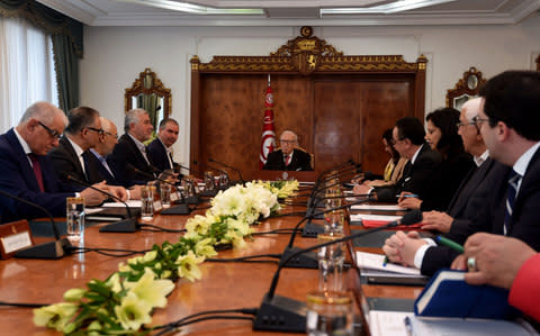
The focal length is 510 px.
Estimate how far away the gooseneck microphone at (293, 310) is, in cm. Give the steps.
Edge pixels: (281, 331), (408, 211)
True size parallel to the image plane ≈ 37.4 cm
Size in the image = √((408 - 281)² + (331 - 211)²) = 175 px
Depth = focal length · true size / size in the image = 510 · 37.4 / 175 = 109.0 cm
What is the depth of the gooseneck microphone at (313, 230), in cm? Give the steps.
Edge pixels: (283, 265), (374, 195)
True size parallel to the image plane ≈ 37.7 cm
Size in the image = √((374 - 283)² + (265 - 195)²) = 115 px
Depth = focal length · true size / size in the image = 510 · 37.7 / 115 = 167.2 cm
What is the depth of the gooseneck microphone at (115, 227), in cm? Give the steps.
Edge pixels: (63, 174), (139, 227)
True size parallel to the image plane ≈ 43.3 cm
Size in the image = √((139 - 63)² + (227 - 174)²) = 93 px
Depth = focal length · true size / size in the image = 510 · 43.3 / 93 = 237.5 cm
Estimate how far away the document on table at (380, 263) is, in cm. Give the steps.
Edge pixels: (356, 262), (419, 271)
True size parallel to the image plane ≈ 20.9 cm
Size in the image = √((419 - 356)² + (271 - 262)²) = 64 px
Depth = focal length · true size / size in the image = 510 · 20.9 / 64 = 166.5 cm
